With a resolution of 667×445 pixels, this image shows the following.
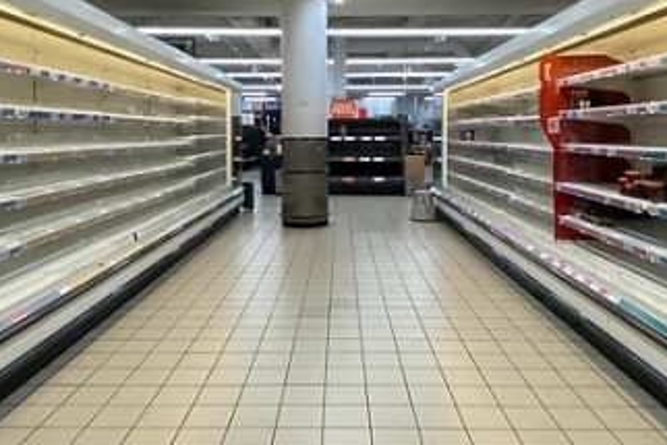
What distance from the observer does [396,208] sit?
15.2m

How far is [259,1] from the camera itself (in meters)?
13.6

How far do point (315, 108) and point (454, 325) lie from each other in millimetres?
6759

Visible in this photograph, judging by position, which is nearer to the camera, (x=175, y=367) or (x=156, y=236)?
(x=175, y=367)

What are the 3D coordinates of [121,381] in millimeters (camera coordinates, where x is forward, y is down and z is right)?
(4376, 888, -1178)

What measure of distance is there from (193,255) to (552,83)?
462cm

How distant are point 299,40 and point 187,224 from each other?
13.3 feet

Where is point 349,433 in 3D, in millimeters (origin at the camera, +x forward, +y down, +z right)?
(3594, 973, 73)

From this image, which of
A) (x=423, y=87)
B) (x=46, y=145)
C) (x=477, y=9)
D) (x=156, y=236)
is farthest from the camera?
(x=423, y=87)

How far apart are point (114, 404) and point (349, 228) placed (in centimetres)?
790

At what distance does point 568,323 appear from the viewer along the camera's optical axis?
5.55 metres

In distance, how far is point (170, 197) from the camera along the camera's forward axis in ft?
32.3

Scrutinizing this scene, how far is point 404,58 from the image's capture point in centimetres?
2458

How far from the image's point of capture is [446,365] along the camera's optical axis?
15.4ft

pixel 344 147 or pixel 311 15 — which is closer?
pixel 311 15

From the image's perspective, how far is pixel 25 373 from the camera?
14.1 ft

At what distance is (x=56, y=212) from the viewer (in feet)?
19.2

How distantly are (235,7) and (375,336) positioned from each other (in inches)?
402

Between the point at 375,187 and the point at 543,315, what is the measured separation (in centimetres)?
1254

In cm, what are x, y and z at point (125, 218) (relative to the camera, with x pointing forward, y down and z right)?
(778, -4, -204)

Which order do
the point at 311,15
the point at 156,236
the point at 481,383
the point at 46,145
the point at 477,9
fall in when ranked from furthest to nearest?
1. the point at 477,9
2. the point at 311,15
3. the point at 156,236
4. the point at 46,145
5. the point at 481,383

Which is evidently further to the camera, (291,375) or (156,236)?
(156,236)

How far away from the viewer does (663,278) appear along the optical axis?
478 centimetres
